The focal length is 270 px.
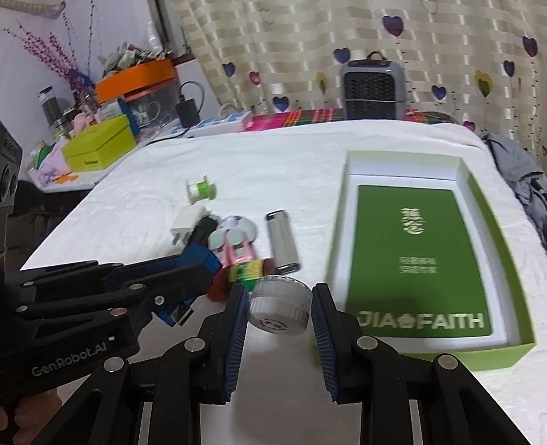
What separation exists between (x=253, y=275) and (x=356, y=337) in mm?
123

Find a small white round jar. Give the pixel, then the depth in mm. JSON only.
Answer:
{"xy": [278, 309], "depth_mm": 105}

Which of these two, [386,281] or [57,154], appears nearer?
[386,281]

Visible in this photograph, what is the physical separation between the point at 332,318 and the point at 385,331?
0.343 ft

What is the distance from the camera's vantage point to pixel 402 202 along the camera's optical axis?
0.881 feet

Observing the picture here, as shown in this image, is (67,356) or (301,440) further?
(301,440)

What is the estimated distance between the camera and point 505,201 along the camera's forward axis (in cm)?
23.4

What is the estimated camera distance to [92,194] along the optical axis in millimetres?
492

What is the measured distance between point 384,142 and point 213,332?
38.1 centimetres

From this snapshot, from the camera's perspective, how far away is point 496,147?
17.87 inches

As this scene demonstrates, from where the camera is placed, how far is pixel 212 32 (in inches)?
25.03

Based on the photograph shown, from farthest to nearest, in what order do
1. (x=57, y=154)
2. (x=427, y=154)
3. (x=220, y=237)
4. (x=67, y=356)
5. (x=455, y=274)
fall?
(x=57, y=154) → (x=427, y=154) → (x=220, y=237) → (x=455, y=274) → (x=67, y=356)

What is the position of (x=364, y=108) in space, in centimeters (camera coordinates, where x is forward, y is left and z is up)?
(42.5, -15.8, 19.9)

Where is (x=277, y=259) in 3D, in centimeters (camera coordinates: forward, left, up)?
(23.5, -0.4, -3.2)

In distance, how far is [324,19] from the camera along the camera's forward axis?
1.790 feet

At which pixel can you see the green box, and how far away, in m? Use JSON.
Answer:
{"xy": [419, 254], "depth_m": 0.212}

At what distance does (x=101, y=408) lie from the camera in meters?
0.05

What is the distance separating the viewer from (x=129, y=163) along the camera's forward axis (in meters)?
0.55

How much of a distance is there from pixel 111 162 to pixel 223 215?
21.98 inches
